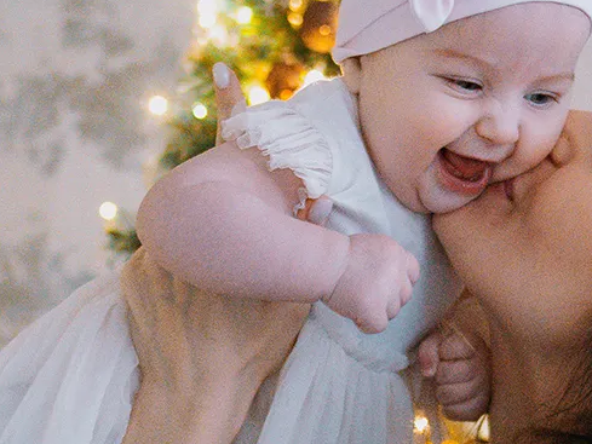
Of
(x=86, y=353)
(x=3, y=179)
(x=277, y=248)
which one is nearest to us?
(x=277, y=248)

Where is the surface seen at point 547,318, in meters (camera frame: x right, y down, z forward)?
(0.26, 0.10, 1.07)

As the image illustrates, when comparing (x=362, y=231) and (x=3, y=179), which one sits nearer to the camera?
(x=362, y=231)

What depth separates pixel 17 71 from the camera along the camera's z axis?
308cm

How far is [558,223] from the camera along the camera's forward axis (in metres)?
1.07

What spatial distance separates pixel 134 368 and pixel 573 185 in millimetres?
555

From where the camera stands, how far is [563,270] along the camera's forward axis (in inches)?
41.7

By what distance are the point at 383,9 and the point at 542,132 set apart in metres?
0.23

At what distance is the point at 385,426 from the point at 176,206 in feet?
1.33

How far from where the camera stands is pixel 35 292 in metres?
3.09

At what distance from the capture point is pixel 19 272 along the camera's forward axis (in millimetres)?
3092

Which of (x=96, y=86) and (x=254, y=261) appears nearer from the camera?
(x=254, y=261)

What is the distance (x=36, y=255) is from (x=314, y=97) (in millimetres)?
2036

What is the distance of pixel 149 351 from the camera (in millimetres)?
1243

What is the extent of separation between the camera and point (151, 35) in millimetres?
3102

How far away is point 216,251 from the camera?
104 cm

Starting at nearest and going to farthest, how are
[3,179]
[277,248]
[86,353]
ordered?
[277,248] → [86,353] → [3,179]

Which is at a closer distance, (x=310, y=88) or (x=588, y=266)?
(x=588, y=266)

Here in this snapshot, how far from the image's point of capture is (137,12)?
10.2ft

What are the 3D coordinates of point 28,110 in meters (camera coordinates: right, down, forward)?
(-0.78, -0.33, 3.08)

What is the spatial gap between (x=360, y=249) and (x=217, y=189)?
0.52 ft

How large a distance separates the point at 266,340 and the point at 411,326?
189 millimetres

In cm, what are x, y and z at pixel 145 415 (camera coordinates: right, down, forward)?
(-17, 22, 119)
